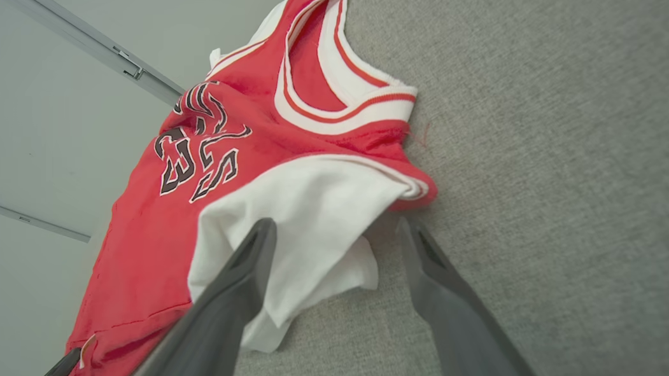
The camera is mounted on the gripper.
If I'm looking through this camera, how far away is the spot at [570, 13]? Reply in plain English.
The depth is 12.2 cm.

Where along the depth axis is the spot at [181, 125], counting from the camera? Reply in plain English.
About 30.5 cm from the camera.

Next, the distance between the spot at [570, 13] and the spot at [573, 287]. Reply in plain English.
Roughly 10.3 cm.

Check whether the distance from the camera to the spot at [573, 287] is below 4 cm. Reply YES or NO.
NO.

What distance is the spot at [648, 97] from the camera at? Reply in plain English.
Maybe 9.7 cm.

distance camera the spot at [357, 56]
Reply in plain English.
It's roughly 19.2 cm from the lens.

